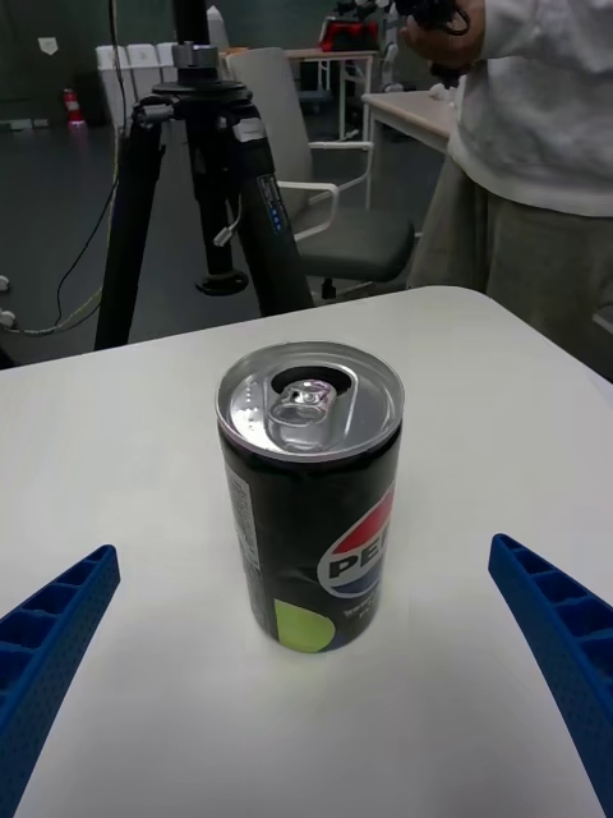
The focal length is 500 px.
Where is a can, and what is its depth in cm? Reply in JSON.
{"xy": [310, 499], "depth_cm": 12.8}
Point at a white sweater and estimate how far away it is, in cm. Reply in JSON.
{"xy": [538, 116], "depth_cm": 72.2}
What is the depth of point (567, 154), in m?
0.73
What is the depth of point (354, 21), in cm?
413.2
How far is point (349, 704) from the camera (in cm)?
17.0
